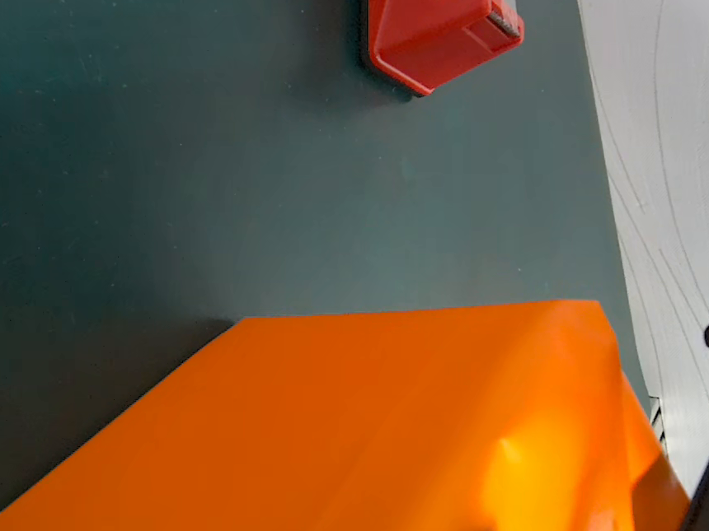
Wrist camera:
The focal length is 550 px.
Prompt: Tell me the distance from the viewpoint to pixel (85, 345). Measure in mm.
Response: 166 mm.

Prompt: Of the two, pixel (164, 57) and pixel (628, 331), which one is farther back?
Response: Pixel (628, 331).

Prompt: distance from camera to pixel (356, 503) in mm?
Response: 104 mm.

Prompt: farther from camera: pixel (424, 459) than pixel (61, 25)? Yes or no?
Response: No.

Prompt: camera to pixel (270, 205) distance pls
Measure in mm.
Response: 240 mm.

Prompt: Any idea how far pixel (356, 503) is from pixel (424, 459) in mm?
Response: 16 mm.

